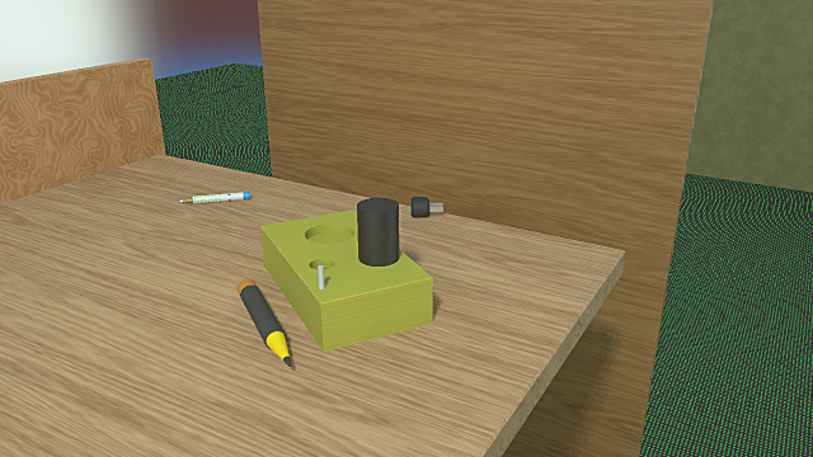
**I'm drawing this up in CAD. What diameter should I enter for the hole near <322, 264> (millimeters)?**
Roughly 23 millimetres.

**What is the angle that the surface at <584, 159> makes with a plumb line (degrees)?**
Roughly 0°.

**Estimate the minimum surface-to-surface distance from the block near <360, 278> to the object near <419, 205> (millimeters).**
Roughly 102 millimetres.

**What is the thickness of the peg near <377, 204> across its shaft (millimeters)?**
Roughly 37 millimetres.

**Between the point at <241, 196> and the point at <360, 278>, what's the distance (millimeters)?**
Roughly 356 millimetres.

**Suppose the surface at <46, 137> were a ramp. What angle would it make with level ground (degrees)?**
Roughly 90°.

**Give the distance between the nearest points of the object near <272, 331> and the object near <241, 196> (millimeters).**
Roughly 261 millimetres.

